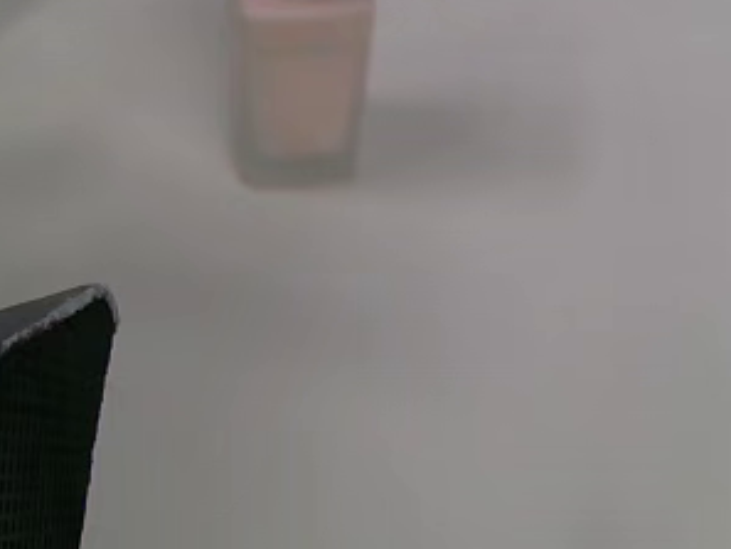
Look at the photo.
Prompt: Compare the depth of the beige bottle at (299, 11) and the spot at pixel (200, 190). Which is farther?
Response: The spot at pixel (200, 190).

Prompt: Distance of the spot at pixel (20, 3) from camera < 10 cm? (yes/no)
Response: No.

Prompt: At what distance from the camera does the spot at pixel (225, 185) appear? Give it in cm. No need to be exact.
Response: Approx. 26 cm.

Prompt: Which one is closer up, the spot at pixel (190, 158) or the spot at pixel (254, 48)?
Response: The spot at pixel (254, 48).

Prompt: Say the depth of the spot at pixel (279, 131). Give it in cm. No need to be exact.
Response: Approx. 25 cm.

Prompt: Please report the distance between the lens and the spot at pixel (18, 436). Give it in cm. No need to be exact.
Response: Approx. 7 cm.

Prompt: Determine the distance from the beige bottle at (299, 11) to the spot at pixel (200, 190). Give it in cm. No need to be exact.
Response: Approx. 6 cm.

